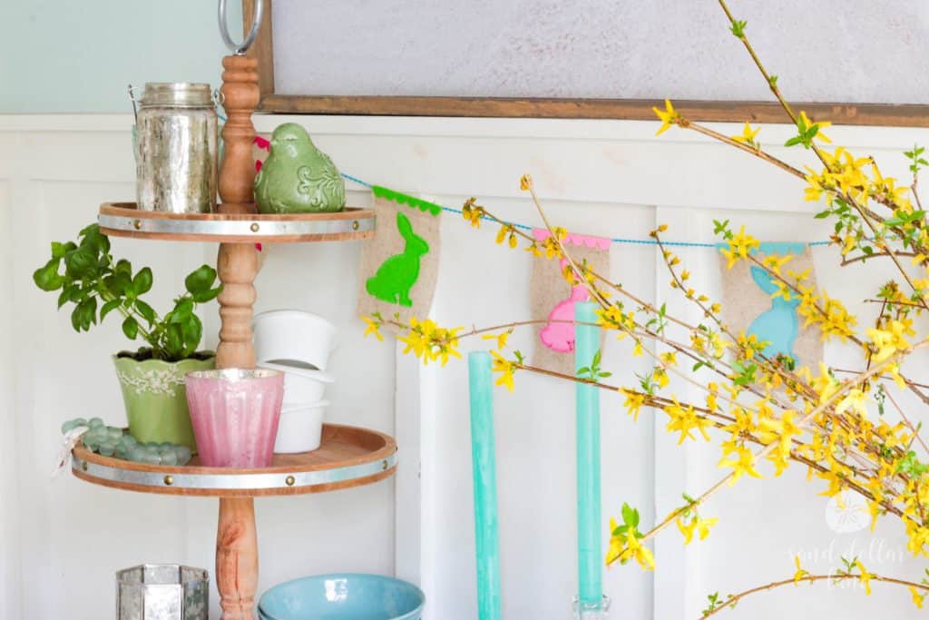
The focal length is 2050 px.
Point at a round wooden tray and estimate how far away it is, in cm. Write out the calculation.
Pixel: (275, 479)
Edge pixels: (74, 474), (395, 460)
Span in pixels = √((395 - 74)² + (474 - 460)²) = 321 px
Physical span ≈ 36.1 cm
Distance from the camera = focal length × physical span / span in pixels = 2050 × 36.1 / 321 = 230.5 cm
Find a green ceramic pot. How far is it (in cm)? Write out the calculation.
Pixel: (158, 398)
Edge pixels: (145, 359), (172, 442)
Span in pixels = √((172 - 145)² + (442 - 359)²) = 87 px
Physical span ≈ 10.3 cm
Distance from the camera = focal length × physical span / span in pixels = 2050 × 10.3 / 87 = 242.7 cm
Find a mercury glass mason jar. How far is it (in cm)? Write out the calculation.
Pixel: (177, 149)
Edge pixels: (176, 83), (177, 211)
Span in pixels = √((177 - 176)² + (211 - 83)²) = 128 px
Physical span ≈ 14.5 cm
Distance from the camera = focal length × physical span / span in pixels = 2050 × 14.5 / 128 = 232.2 cm
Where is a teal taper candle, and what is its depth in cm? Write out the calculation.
Pixel: (588, 458)
Edge pixels: (585, 302), (591, 604)
Span in pixels = √((591 - 585)² + (604 - 302)²) = 302 px
Physical span ≈ 33.5 cm
Distance from the camera = focal length × physical span / span in pixels = 2050 × 33.5 / 302 = 227.4 cm
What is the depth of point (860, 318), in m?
2.193
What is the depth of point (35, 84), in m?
2.853
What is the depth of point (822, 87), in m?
2.199
